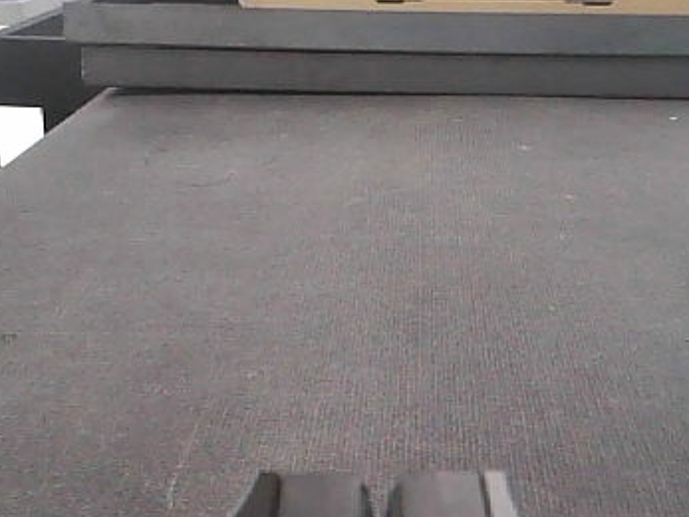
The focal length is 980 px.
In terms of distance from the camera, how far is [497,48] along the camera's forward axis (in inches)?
36.27

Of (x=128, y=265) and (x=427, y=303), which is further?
(x=128, y=265)

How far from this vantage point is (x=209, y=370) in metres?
0.470

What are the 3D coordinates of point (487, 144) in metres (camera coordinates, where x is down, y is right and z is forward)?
(-0.093, 0.116, 0.810)

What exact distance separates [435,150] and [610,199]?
0.160 metres

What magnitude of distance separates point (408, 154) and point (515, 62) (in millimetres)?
203

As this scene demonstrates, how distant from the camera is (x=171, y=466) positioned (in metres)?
0.398

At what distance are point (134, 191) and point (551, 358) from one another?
1.151ft

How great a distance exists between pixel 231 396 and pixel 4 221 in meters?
0.282

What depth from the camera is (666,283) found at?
22.01 inches

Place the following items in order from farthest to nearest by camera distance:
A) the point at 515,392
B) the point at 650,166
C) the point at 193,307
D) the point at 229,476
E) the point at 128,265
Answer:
the point at 650,166, the point at 128,265, the point at 193,307, the point at 515,392, the point at 229,476

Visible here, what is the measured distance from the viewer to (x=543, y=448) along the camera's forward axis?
1.353ft

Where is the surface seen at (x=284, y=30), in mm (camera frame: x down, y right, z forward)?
(-209, -55, 925)

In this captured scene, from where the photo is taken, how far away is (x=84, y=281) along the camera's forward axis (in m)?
0.565

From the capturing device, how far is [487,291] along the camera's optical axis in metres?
0.552

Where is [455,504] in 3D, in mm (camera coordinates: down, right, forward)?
(24, 11, 100)

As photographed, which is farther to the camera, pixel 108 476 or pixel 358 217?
pixel 358 217

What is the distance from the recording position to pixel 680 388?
45.5 centimetres

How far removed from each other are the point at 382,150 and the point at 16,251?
0.996ft

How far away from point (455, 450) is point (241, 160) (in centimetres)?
41.6

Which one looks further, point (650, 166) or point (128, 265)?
point (650, 166)

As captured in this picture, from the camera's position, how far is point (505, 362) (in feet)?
1.568

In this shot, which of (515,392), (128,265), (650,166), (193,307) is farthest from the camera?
(650,166)
